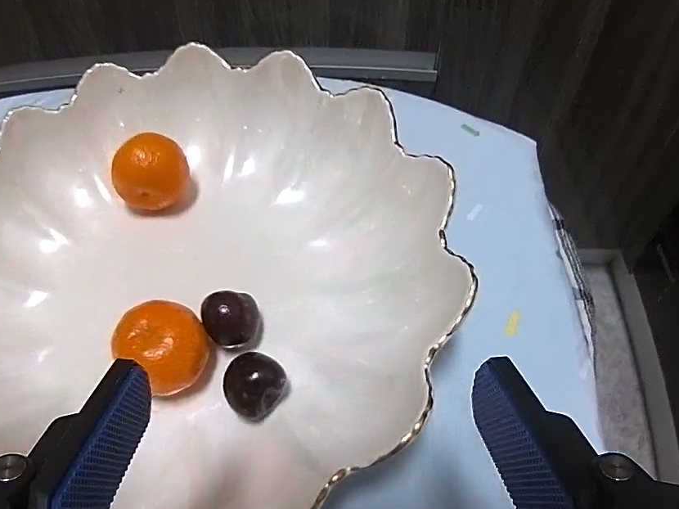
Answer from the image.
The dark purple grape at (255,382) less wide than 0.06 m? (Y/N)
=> Y
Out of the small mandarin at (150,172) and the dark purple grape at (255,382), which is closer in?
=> The dark purple grape is nearer the lens.
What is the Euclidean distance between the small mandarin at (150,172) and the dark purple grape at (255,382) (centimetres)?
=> Approximately 13.7 cm.
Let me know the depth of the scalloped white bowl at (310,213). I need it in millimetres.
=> Looks like 296 mm.
